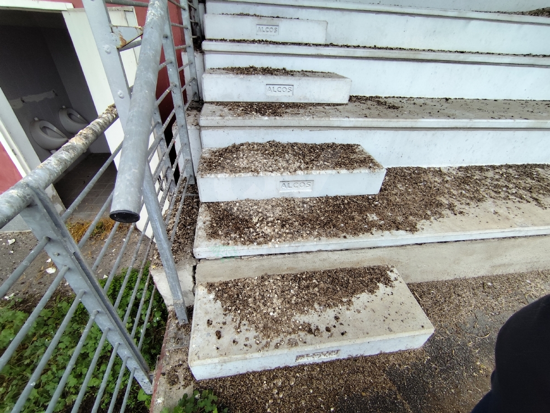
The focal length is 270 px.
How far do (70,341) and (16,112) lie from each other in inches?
122

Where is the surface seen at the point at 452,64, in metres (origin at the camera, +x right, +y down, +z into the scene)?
(1.53, -1.23, 2.29)

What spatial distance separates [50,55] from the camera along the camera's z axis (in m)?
3.93

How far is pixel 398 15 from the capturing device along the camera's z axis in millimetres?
2455

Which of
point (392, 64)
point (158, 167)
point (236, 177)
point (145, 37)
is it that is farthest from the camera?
point (392, 64)

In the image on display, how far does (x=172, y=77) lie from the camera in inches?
59.7

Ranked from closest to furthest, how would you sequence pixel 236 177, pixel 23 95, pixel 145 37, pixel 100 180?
pixel 145 37
pixel 236 177
pixel 23 95
pixel 100 180

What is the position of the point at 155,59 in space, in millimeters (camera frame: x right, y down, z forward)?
(-416, -511, 925)

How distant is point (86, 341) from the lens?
1.87 metres

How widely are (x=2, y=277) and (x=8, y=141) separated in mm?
1392

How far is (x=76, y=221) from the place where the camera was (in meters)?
3.40

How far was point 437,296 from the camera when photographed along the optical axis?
6.42 ft

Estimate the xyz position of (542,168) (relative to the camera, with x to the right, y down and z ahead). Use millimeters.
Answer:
(2378, -334, 2357)

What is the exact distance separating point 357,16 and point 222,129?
1.78 meters

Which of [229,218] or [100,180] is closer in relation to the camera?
[229,218]

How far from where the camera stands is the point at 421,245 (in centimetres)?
168

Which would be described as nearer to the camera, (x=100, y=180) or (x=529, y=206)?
(x=529, y=206)

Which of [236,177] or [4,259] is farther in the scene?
[4,259]

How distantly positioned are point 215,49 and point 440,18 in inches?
84.5

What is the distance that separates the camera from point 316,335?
1288 mm

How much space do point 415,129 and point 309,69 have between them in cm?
97

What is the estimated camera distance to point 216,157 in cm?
171

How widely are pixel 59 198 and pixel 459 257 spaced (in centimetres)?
463
